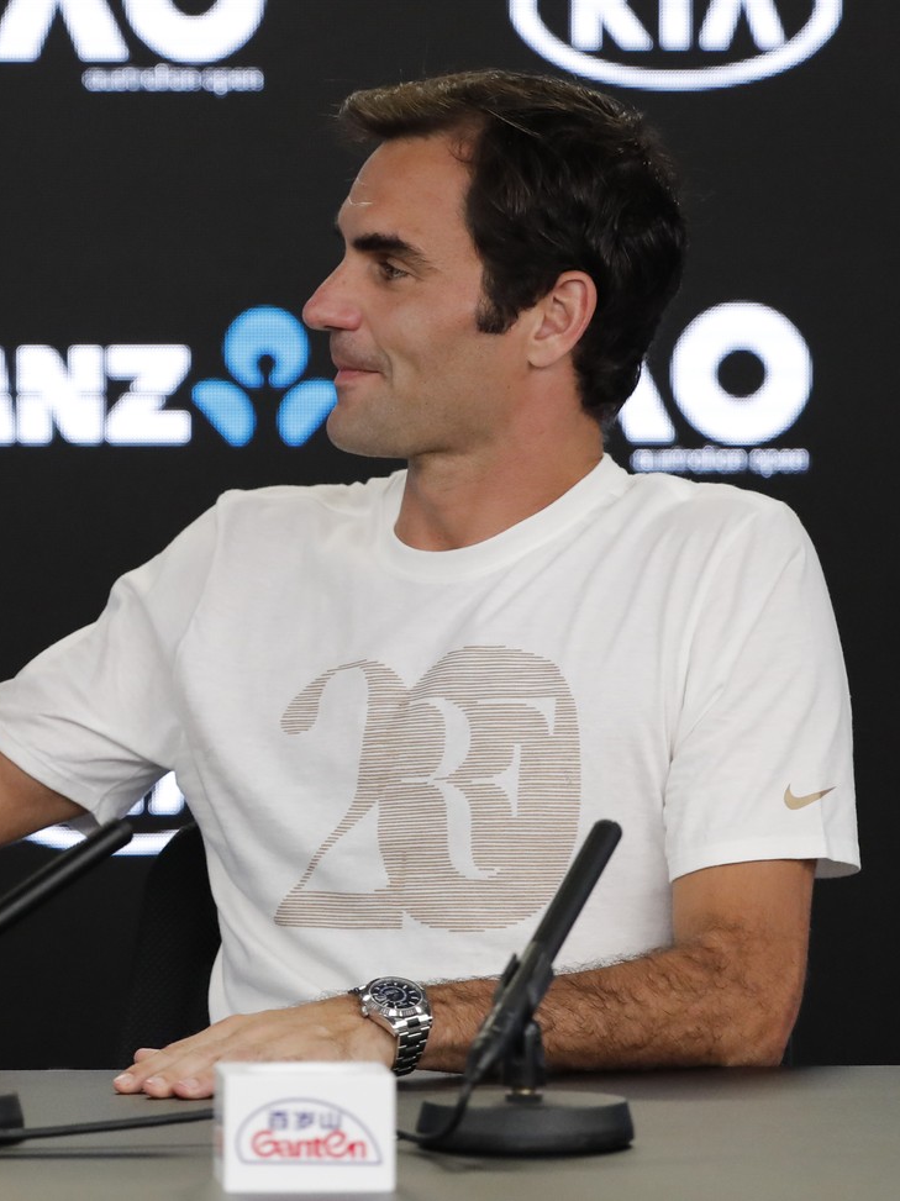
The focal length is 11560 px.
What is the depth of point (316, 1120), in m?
6.649
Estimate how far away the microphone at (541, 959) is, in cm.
670.1
